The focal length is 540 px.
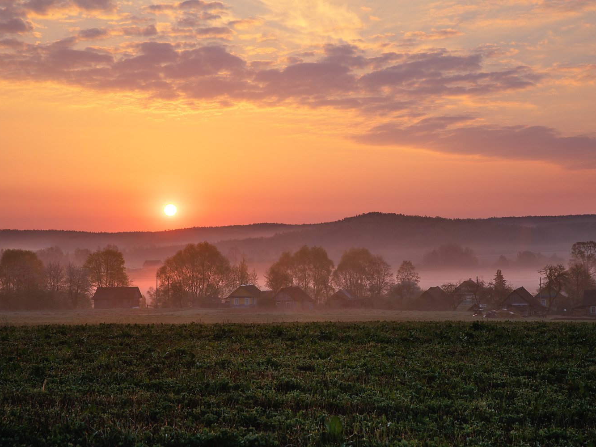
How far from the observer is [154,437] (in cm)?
1093

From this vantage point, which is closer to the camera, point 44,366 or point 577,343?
point 44,366

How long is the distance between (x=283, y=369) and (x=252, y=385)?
2.38 m

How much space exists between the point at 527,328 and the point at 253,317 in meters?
46.1

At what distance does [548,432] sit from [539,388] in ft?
13.6

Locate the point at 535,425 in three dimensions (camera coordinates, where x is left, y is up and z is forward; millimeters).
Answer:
(-5387, -4588, 12062)

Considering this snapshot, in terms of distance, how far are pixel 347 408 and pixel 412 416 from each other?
156 cm

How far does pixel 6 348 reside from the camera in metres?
21.5

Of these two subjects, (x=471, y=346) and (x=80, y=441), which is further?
(x=471, y=346)

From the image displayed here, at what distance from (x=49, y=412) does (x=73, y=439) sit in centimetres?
198

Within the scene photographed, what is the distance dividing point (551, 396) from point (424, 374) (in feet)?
12.5

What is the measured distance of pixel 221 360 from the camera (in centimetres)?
1886

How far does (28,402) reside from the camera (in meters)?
13.7

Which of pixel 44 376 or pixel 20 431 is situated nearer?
pixel 20 431

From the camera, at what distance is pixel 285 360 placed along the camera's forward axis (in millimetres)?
19040

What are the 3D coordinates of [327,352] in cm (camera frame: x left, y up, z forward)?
(-117, -502, 2084)

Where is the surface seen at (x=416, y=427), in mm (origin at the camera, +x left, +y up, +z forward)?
(-2602, -4476, 11740)

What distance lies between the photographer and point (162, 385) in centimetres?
1548

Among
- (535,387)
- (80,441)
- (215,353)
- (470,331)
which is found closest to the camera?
(80,441)

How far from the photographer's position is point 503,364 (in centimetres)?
1868

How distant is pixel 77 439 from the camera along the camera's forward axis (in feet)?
35.9

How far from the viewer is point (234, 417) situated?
40.3ft

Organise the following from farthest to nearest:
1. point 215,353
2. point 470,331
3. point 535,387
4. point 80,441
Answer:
point 470,331, point 215,353, point 535,387, point 80,441
